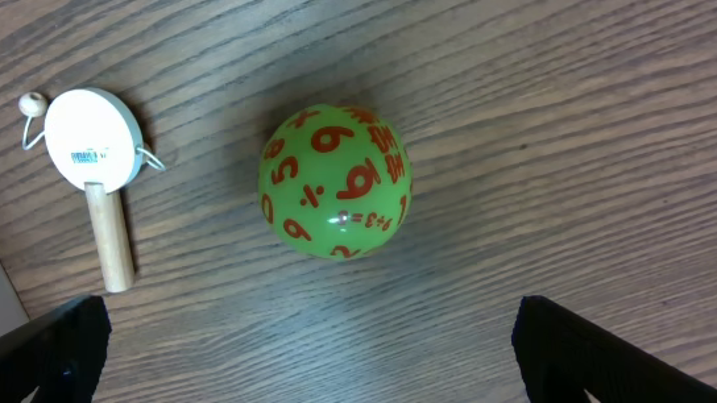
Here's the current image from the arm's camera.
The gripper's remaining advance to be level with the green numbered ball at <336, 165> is 6.7 centimeters.
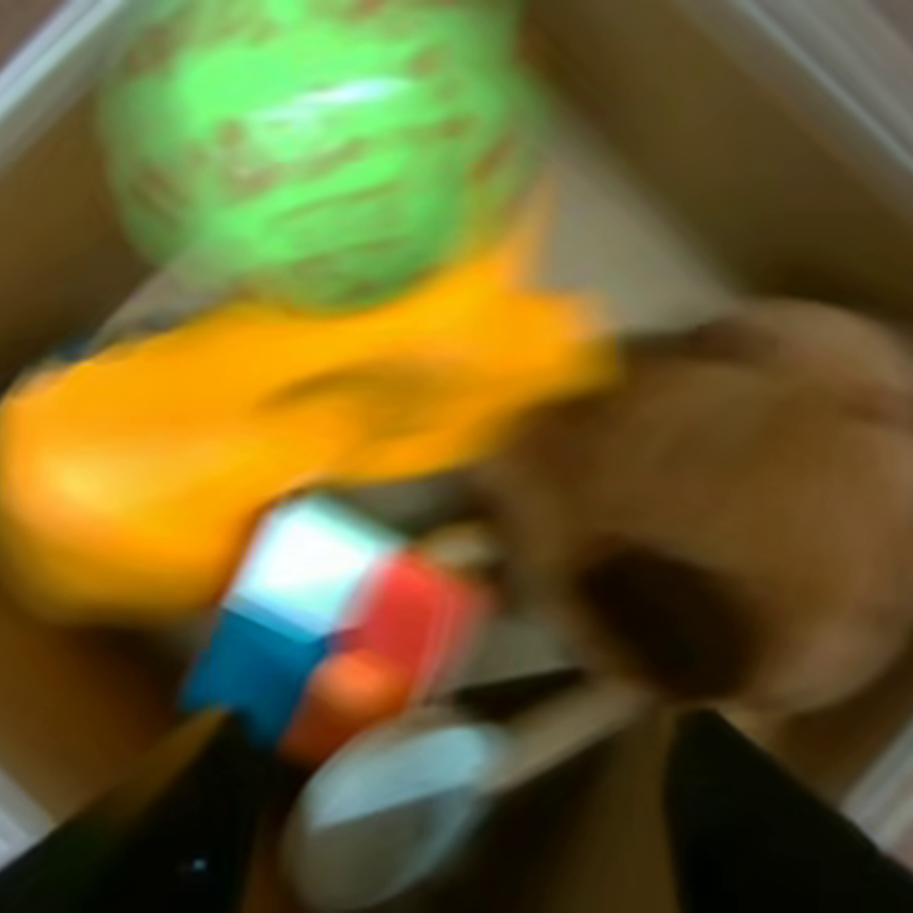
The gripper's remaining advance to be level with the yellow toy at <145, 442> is 8.0 centimeters.
